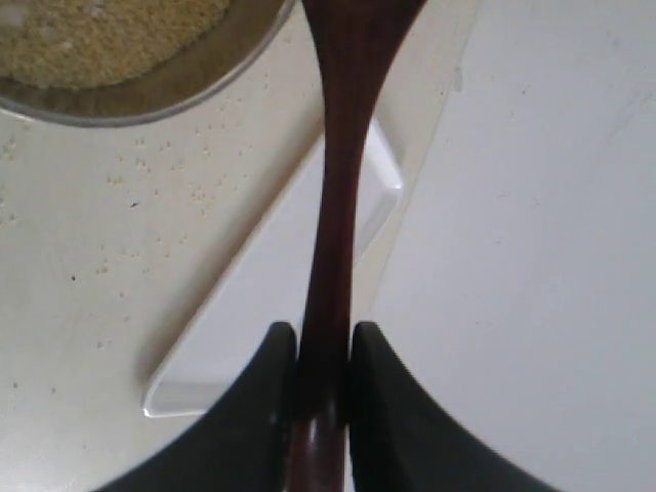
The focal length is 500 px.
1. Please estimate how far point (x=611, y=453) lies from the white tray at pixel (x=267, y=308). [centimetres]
38.1 centimetres
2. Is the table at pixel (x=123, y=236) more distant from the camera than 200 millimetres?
Yes
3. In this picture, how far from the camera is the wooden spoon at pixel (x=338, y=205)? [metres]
0.109 metres
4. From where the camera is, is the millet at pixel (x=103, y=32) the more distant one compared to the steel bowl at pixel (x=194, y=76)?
No
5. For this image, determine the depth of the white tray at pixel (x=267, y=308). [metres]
0.414 metres
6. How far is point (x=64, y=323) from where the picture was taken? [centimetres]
25.1 centimetres
